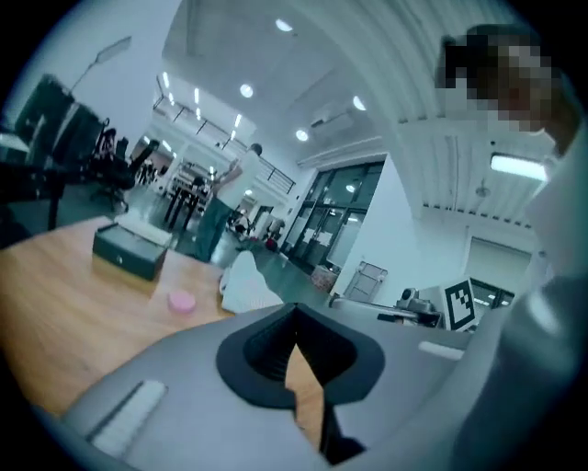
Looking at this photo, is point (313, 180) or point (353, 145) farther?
point (313, 180)

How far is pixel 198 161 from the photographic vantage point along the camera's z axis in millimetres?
4739

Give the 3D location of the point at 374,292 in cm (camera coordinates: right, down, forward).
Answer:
(161.9, 113.2, 242.8)

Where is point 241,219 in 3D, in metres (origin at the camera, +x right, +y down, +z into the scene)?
(-2.228, -0.688, 5.703)

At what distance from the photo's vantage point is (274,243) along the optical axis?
565.0cm

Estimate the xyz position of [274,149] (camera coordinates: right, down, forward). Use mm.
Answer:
(-899, -4074, 5923)

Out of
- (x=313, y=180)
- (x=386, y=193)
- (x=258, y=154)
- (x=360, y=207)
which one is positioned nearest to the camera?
(x=258, y=154)

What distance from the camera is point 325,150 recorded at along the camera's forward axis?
214.25 inches

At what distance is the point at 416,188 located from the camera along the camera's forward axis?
172.9 cm

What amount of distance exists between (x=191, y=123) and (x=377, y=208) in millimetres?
7435

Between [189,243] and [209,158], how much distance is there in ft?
15.153

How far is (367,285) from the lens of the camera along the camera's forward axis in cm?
258.4

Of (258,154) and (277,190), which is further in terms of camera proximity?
(277,190)

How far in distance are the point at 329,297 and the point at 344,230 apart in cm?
205.9

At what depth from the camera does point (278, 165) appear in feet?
20.462

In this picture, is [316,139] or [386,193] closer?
[386,193]

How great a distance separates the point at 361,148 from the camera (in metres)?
4.041

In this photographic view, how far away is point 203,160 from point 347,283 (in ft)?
22.143

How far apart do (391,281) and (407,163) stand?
6.826 ft

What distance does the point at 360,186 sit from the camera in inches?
166.30

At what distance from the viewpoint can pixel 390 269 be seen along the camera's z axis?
2.402m

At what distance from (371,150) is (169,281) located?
5.552 meters

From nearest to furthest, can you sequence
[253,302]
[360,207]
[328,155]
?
[253,302] < [360,207] < [328,155]
